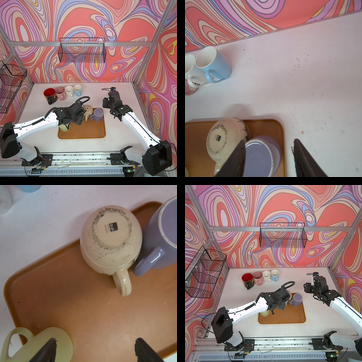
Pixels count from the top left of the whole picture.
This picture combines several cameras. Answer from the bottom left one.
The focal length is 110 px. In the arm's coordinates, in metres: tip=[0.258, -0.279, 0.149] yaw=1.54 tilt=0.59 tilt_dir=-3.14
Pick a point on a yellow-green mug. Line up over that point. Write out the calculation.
Yellow-green mug: at (28, 348)
Going straight down, the gripper lands at: (97, 317)
Error right in the image ~ -0.099 m
Error up in the image ~ -0.031 m
Image right, in the arm's axes = (cos(yaw), sin(yaw)) = (cos(1.54), sin(1.54)) = (0.031, 1.000)
Image up, in the arm's axes = (-sin(yaw), cos(yaw)) = (-1.000, 0.031)
Move = error right * image right + error up * image up = -0.099 * (0.031, 1.000) + (-0.031) * (-1.000, 0.031) = (0.028, -0.100) m
Goal = tip + move = (0.258, -0.279) + (0.028, -0.100) = (0.286, -0.379) m
Length of the move = sqrt(0.028**2 + (-0.100)**2) = 0.104 m
Lined up before the move (within 0.02 m)? 0.104 >= 0.02, so no
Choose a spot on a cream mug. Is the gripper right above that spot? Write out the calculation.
Cream mug: at (111, 236)
Going straight down, the gripper lands at: (97, 317)
Error right in the image ~ 0.022 m
Error up in the image ~ 0.114 m
Image right, in the arm's axes = (cos(yaw), sin(yaw)) = (cos(1.54), sin(1.54)) = (0.031, 1.000)
Image up, in the arm's axes = (-sin(yaw), cos(yaw)) = (-1.000, 0.031)
Move = error right * image right + error up * image up = 0.022 * (0.031, 1.000) + 0.114 * (-1.000, 0.031) = (-0.113, 0.026) m
Goal = tip + move = (0.258, -0.279) + (-0.113, 0.026) = (0.145, -0.253) m
Length of the move = sqrt((-0.113)**2 + 0.026**2) = 0.116 m
Lined up (within 0.02 m)? 0.116 >= 0.02, so no
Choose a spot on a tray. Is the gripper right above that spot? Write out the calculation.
Tray: at (107, 315)
Going straight down, the gripper lands at: (97, 317)
Error right in the image ~ 0.022 m
Error up in the image ~ 0.003 m
Image right, in the arm's axes = (cos(yaw), sin(yaw)) = (cos(1.54), sin(1.54)) = (0.031, 1.000)
Image up, in the arm's axes = (-sin(yaw), cos(yaw)) = (-1.000, 0.031)
Move = error right * image right + error up * image up = 0.022 * (0.031, 1.000) + 0.003 * (-1.000, 0.031) = (-0.002, 0.022) m
Goal = tip + move = (0.258, -0.279) + (-0.002, 0.022) = (0.256, -0.257) m
Length of the move = sqrt((-0.002)**2 + 0.022**2) = 0.022 m
Lined up (within 0.02 m)? 0.022 >= 0.02, so no
